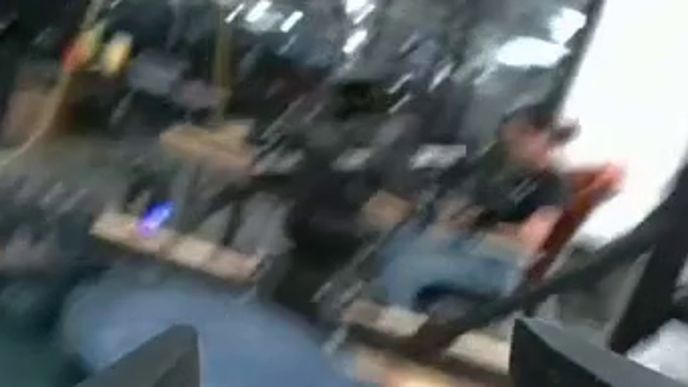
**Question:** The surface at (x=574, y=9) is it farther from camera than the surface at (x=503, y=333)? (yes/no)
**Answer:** yes

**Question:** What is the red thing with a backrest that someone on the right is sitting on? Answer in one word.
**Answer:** Chair

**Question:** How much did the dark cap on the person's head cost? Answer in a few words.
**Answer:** Can't tell from a photo

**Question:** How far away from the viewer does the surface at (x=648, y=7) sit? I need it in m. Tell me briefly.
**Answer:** It's about 3.72 meters away.

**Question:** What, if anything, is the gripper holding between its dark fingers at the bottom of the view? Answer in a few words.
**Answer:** Nothing that can be seen

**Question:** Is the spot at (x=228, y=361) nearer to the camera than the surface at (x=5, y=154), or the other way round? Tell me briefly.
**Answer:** The spot at (x=228, y=361) is the nearer one.

